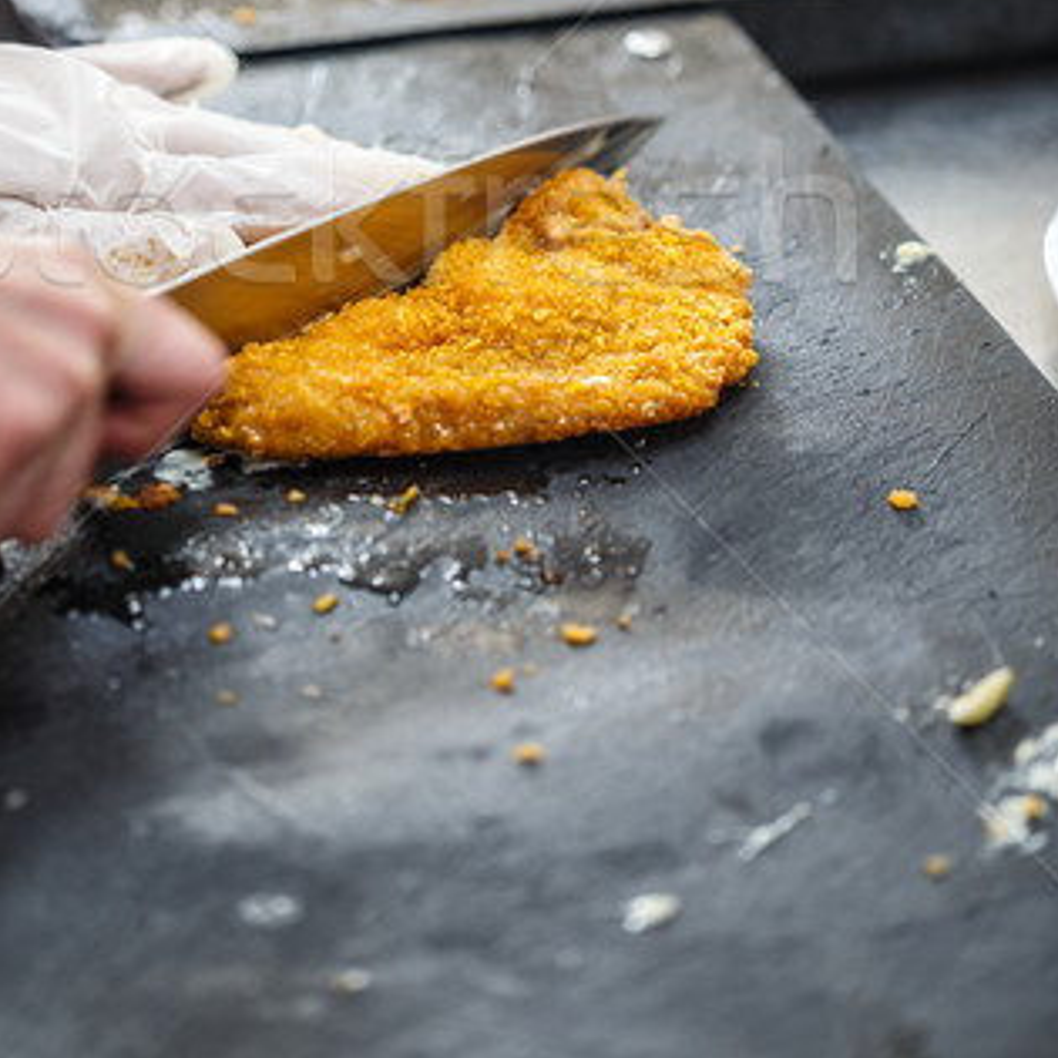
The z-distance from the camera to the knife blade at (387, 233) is 36.4 inches.
